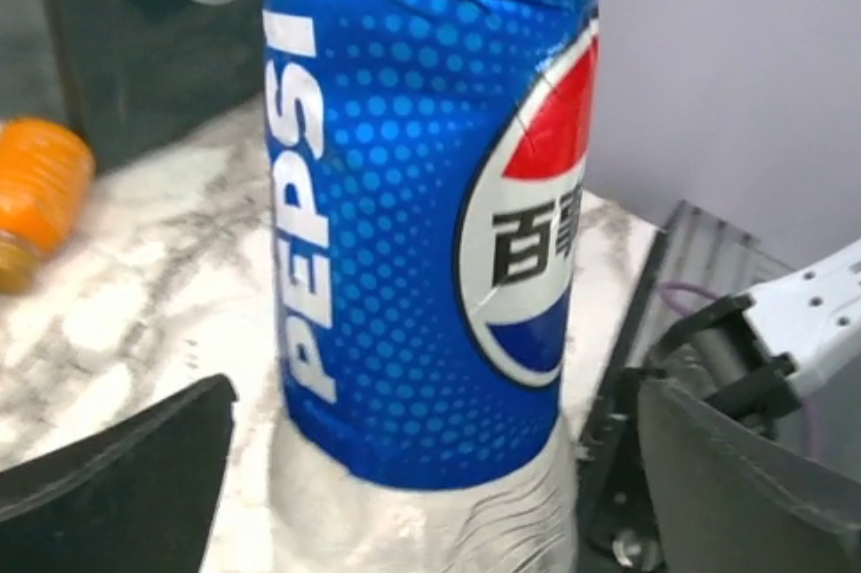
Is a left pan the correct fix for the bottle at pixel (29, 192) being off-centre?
yes
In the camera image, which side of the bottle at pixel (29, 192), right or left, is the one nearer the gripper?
right
